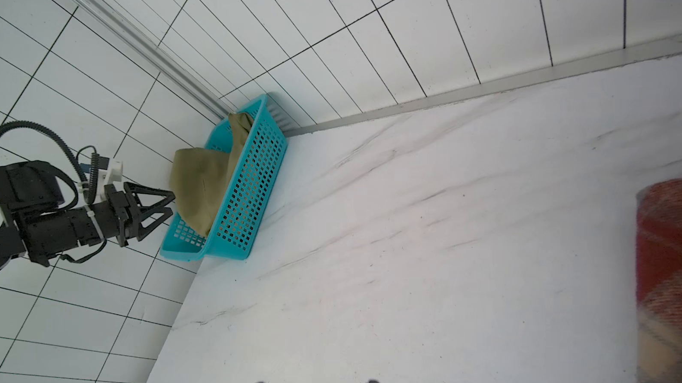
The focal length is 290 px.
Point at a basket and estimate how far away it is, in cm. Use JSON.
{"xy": [252, 188], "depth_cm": 58.3}
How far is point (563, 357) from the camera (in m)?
0.223
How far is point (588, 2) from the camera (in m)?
0.266
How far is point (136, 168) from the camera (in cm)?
66.1
